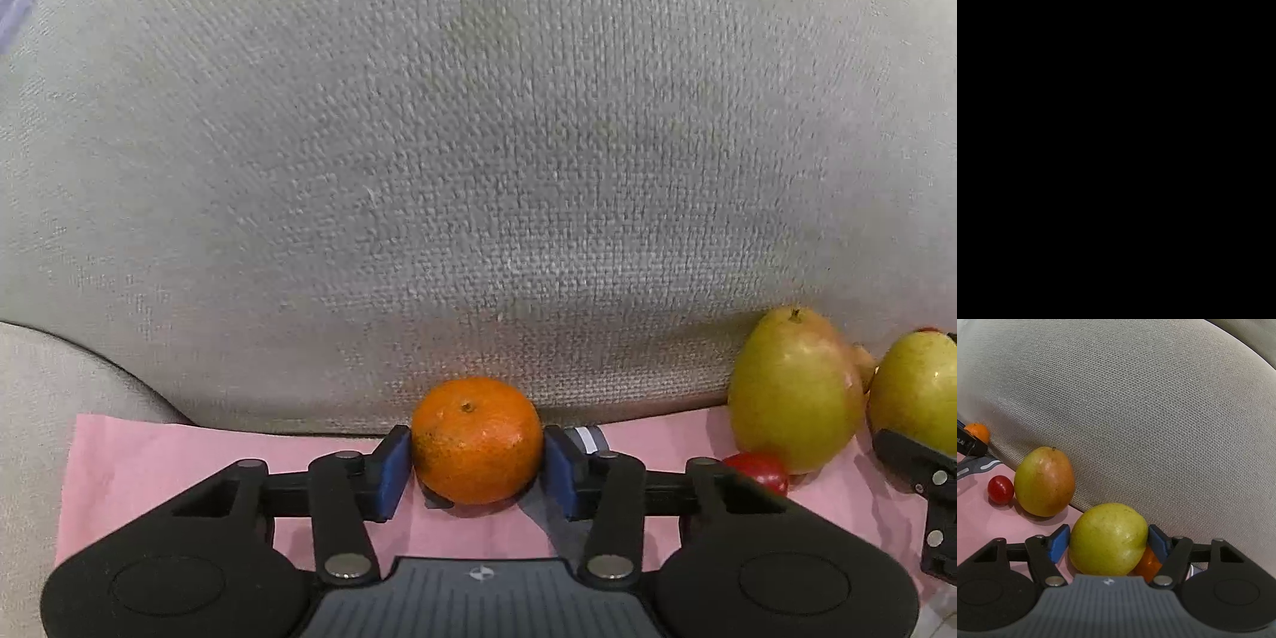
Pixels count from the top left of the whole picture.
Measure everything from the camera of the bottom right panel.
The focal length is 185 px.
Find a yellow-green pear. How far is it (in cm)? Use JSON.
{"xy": [1108, 540], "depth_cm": 11.2}
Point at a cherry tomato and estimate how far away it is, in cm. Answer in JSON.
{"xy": [1000, 490], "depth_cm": 14.8}
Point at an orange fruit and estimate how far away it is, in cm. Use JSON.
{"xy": [1146, 564], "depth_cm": 14.6}
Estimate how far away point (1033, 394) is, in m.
0.163
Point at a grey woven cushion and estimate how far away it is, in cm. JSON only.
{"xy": [1161, 417], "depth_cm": 14.8}
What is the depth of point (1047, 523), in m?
0.166
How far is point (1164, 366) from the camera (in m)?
0.135
